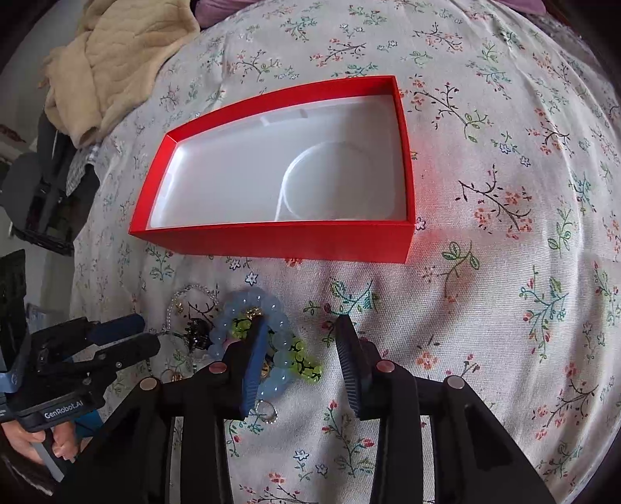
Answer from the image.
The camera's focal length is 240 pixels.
what is distance of the point at [505, 266] to the camera -> approximately 3.8 inches
what is distance of the point at [362, 303] to the camera -> approximately 5.1 inches
what is distance of the point at [125, 269] to the camera -> approximately 8.5 inches
what is distance of the point at [257, 257] to the camera -> approximately 6.3 inches
what is distance of the point at [412, 270] to the camera -> approximately 4.8 inches
what is distance of the point at [205, 204] to the camera -> approximately 5.6 inches
